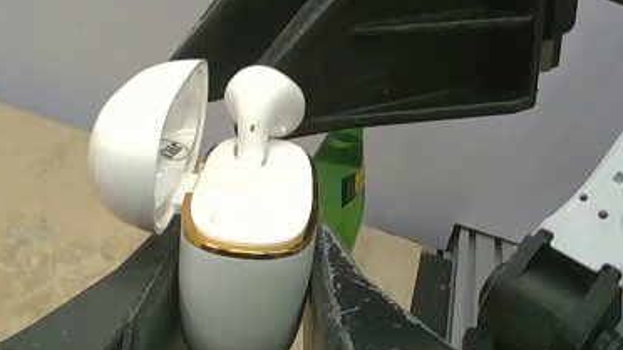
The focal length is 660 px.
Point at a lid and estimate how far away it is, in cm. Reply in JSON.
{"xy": [149, 128], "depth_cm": 11.6}
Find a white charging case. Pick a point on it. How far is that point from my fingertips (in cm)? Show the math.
Where the fingertips would meet: at (249, 242), depth ≈ 14.8 cm
White charging case: at (250, 216), depth ≈ 10.9 cm
Ahead = object depth - fingertip depth = 10.9 - 14.8 = -3.9 cm
Right of the fingertips ≈ 0.2 cm
Down from the fingertips ≈ -1.1 cm
Straight-line distance = √(ahead² + right² + down²) = √((-3.9)² + 0.2² + (-1.1)²) = 4.1 cm
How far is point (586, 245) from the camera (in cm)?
42.5
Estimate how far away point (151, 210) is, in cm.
11.7
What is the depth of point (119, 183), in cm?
11.6
